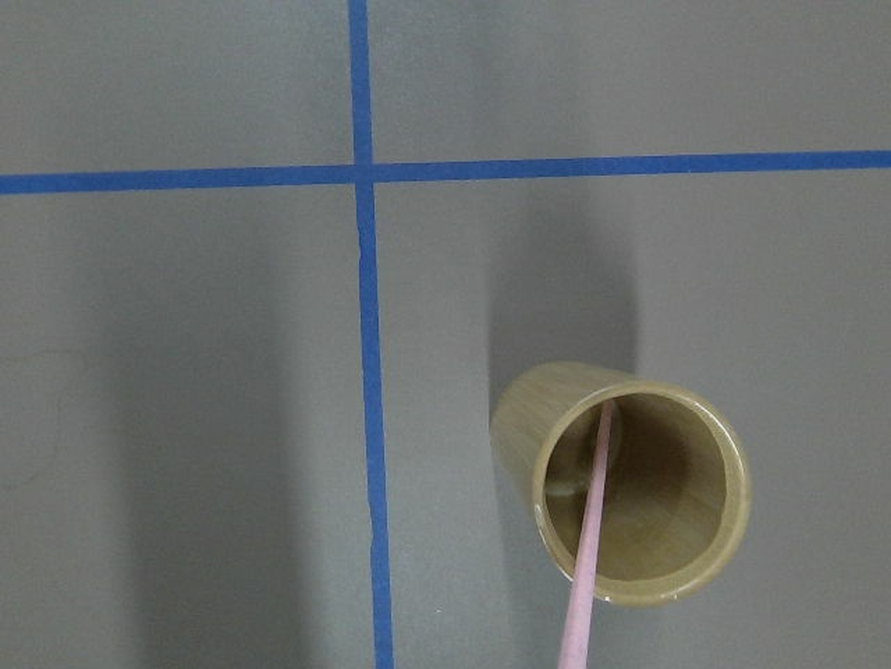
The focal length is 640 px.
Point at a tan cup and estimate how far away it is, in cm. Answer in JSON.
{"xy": [678, 491], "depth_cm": 27.7}
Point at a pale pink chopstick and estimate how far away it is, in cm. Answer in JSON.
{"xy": [577, 630], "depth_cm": 19.9}
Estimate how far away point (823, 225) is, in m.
0.361
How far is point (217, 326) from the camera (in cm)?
34.6
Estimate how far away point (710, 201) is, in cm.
35.8
